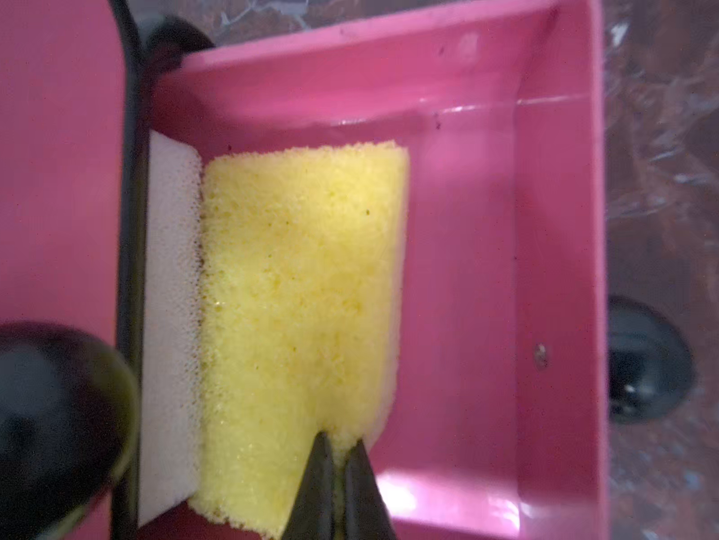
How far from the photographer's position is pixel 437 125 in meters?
0.11

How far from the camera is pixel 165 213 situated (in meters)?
0.09

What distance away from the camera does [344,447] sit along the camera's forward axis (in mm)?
87

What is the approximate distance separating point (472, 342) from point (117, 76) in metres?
0.12

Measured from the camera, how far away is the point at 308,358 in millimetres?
101

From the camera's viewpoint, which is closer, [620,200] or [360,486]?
[360,486]

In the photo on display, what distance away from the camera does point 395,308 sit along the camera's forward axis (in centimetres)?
10.8

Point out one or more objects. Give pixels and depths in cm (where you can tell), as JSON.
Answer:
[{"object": "yellow sponge", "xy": [300, 303], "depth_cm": 10.3}, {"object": "blurred black knob", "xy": [8, 420]}, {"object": "pink drawer", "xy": [558, 281]}]

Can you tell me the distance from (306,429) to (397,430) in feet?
0.12

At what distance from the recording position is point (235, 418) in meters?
0.10

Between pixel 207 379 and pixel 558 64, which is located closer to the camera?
pixel 558 64

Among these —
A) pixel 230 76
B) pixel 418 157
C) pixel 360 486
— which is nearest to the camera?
pixel 360 486

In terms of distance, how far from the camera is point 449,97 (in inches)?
4.18

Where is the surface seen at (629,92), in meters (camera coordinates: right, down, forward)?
(0.090, -0.055, 0.110)

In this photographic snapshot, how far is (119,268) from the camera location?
0.07 metres

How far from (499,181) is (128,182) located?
0.368 feet

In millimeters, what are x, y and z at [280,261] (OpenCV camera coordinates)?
(-28, -3, 105)

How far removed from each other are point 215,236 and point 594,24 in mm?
113
